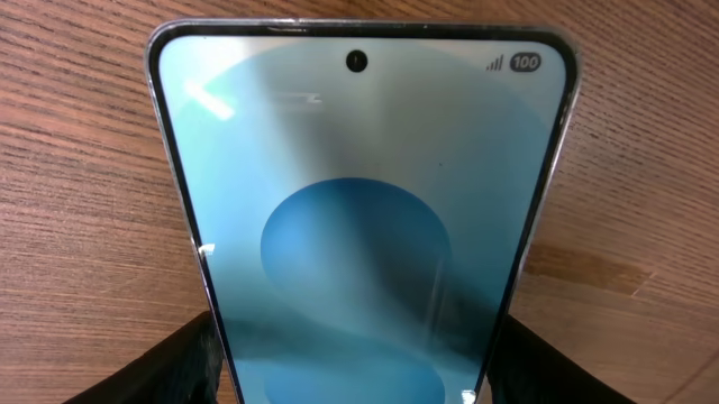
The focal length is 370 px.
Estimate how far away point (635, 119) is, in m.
0.14
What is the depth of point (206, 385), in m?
0.08
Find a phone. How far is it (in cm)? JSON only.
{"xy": [363, 134], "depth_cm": 6.9}
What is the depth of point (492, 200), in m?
0.07
